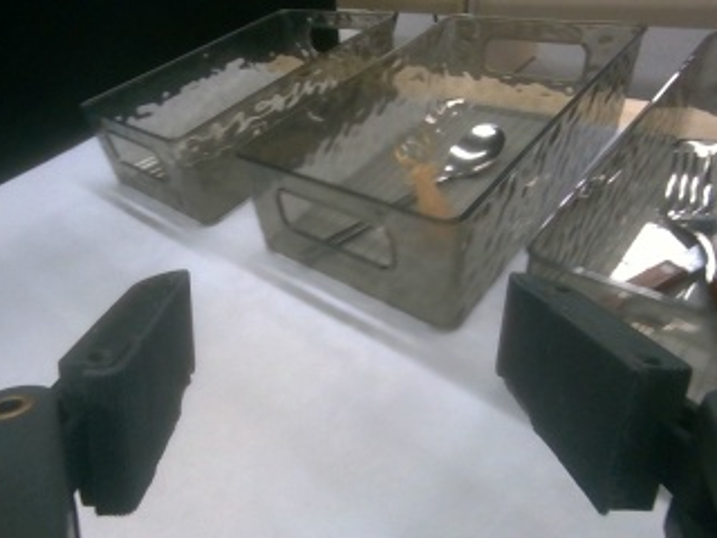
Please determine how far apart the fork @ (688, 214) and the spoon @ (471, 153) are. Tell me briefly.
=> Approximately 13.8 centimetres.
What length does the spoon @ (471, 153) have? Tell me briefly.
=> Roughly 5.4 centimetres.
how wide the spoon @ (471, 153) is? Tell me briefly.
=> Probably around 2.8 centimetres.
Of the two, the fork @ (688, 214) and the spoon @ (471, 153), which one is farther back? Tell me briefly.
=> the spoon
